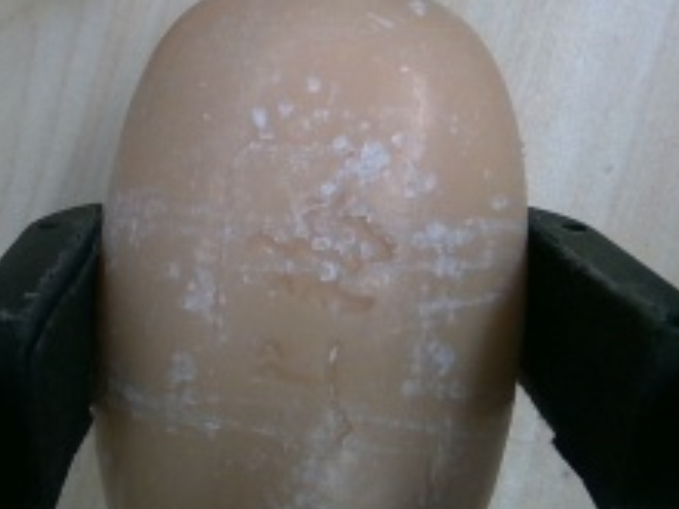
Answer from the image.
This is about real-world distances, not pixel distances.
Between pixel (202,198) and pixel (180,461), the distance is 1.2 inches.
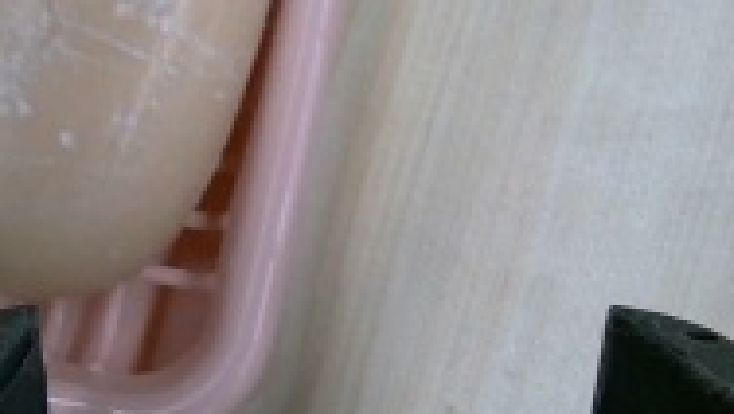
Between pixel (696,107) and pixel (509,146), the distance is 1.4 inches.
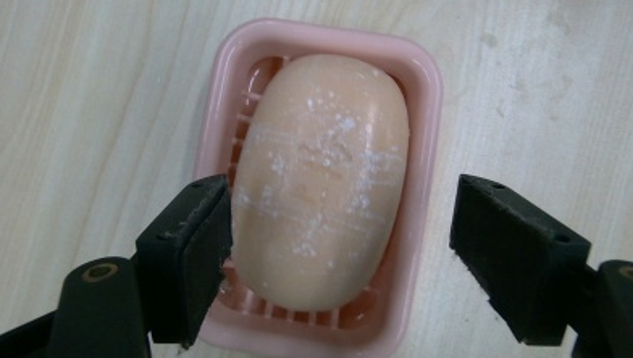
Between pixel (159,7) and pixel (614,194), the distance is 8.8 inches.
